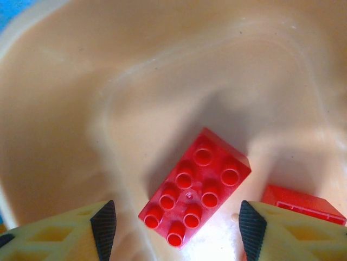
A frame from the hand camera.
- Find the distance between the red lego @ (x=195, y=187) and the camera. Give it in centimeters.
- 11 centimeters
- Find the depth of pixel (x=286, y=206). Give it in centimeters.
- 10 centimeters
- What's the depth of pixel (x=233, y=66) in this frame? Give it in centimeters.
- 12 centimeters
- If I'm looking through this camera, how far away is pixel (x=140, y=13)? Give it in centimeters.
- 8 centimeters
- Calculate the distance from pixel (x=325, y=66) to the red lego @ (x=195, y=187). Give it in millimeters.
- 90 millimeters
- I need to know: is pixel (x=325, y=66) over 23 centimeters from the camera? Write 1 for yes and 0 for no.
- 0
